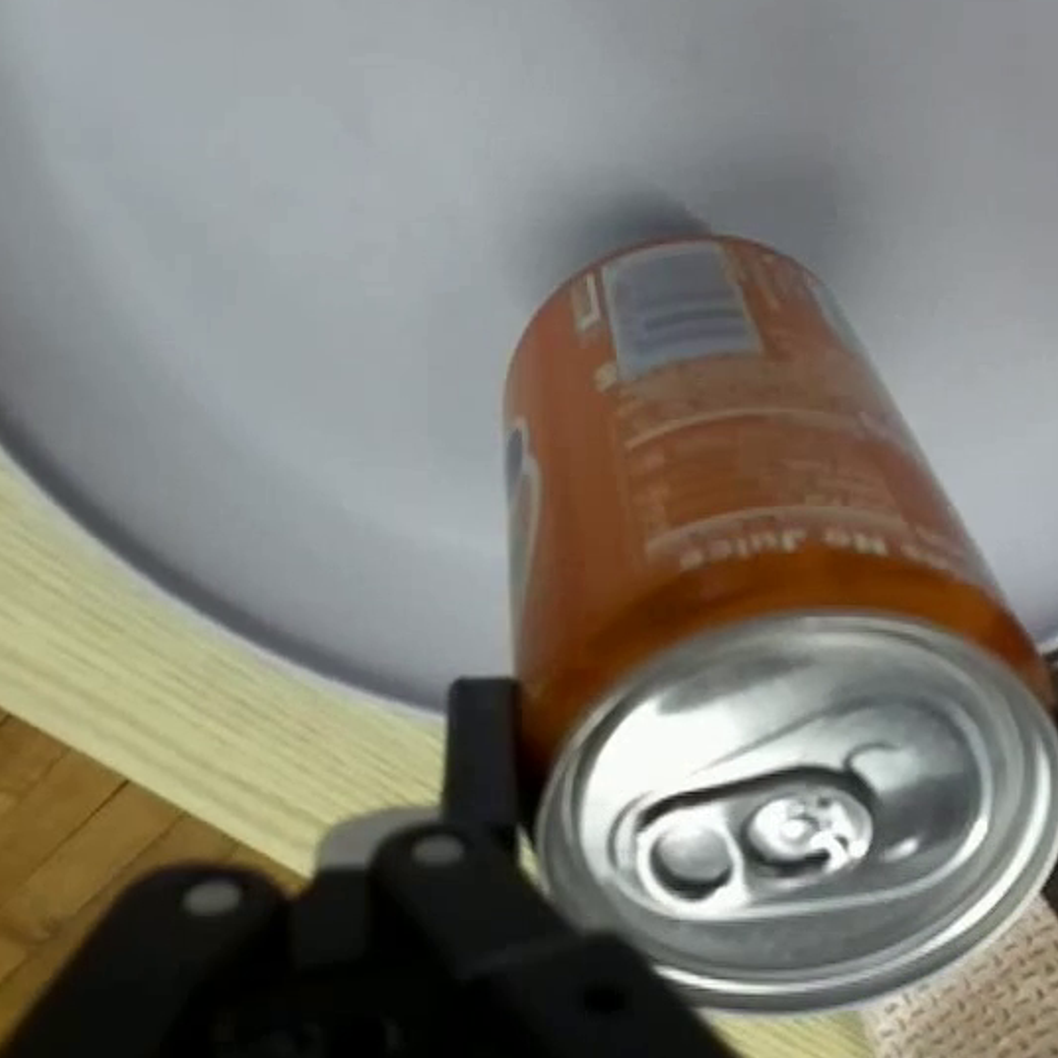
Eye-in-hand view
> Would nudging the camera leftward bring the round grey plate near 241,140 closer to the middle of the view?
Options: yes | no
yes
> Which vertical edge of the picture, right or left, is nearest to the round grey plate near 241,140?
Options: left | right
left
